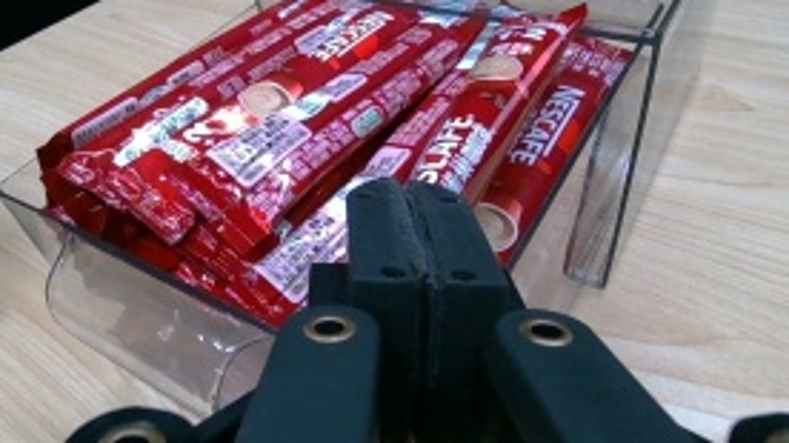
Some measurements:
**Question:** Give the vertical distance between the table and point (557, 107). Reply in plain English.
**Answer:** It's 9.7 cm up.

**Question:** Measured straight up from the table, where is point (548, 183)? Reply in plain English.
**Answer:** Its height is 9.1 cm.

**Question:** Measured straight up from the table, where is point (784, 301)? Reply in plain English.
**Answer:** Its height is 0.0 cm.

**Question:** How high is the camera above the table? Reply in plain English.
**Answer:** It's 20.1 cm up.

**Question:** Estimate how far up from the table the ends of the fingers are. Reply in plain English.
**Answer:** I'd estimate 12.1 cm.

